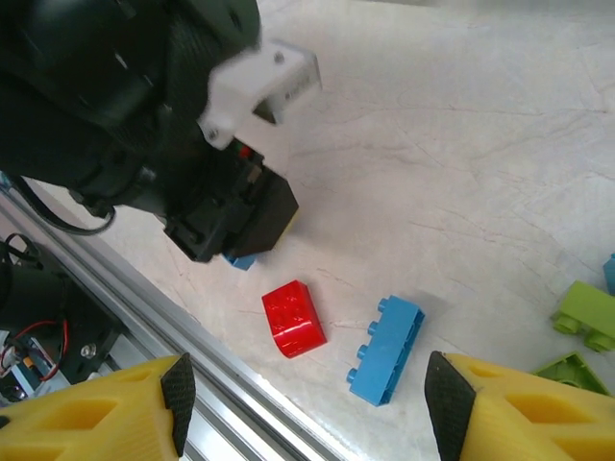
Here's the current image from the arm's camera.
Measured from the camera, the studded long blue brick @ (x=386, y=349) is twenty-two centimetres away.
The spot at (x=503, y=150) lies at a distance from the studded long blue brick @ (x=386, y=349) of about sixteen centimetres.
The estimated depth of the spot at (x=563, y=407) from the camera is seven centimetres.
In camera coordinates, the spot at (x=503, y=150) has a depth of twenty-seven centimetres.
Taking the spot at (x=35, y=406) as the reference, the spot at (x=380, y=170) is farther away by twenty-four centimetres.
Measured from the camera, the spot at (x=208, y=346) is thirty-one centimetres away.
Given the spot at (x=138, y=107) and the spot at (x=238, y=87), the farther one from the lens is the spot at (x=238, y=87).
